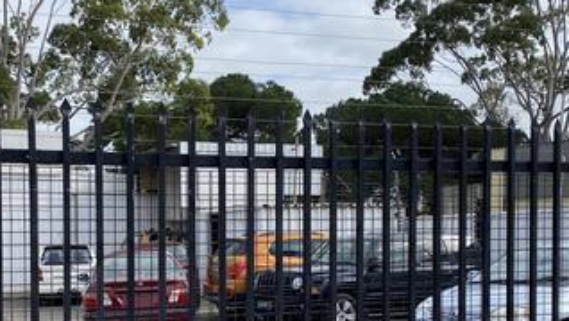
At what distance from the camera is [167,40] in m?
28.0

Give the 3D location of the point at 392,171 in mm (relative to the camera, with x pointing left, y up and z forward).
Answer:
(-513, -50, 4642)

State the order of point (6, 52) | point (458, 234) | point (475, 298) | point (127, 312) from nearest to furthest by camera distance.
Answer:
1. point (127, 312)
2. point (458, 234)
3. point (475, 298)
4. point (6, 52)

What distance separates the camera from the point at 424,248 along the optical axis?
5.50 metres

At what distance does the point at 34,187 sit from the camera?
3.84m

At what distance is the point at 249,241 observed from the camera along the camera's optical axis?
419 centimetres

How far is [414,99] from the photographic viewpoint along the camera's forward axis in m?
37.9

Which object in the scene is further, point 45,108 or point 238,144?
point 45,108

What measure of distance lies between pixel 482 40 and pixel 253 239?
28.4 metres

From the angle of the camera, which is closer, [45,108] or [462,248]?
[462,248]

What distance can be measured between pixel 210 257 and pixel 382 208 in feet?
3.03

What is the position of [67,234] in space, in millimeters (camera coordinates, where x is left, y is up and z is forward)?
(899, -304, 3934)

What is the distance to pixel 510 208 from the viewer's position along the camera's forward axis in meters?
4.91

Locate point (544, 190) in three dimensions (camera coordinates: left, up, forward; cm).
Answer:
(-166, -19, 629)

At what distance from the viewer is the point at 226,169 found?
13.9ft

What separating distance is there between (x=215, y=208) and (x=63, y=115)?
1231 millimetres

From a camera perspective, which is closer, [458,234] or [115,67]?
[458,234]

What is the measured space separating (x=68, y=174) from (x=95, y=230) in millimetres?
300

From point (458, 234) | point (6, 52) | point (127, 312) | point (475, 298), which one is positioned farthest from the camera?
point (6, 52)

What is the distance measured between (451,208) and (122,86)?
914 inches

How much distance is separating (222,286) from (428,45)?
1162 inches

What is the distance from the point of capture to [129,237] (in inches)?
156

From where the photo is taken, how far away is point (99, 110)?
3.93 metres
